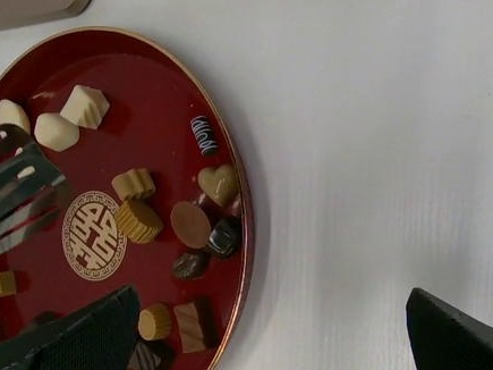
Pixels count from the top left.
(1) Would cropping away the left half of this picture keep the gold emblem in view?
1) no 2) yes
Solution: 1)
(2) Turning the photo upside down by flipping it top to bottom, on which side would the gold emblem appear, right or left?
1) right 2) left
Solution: 2)
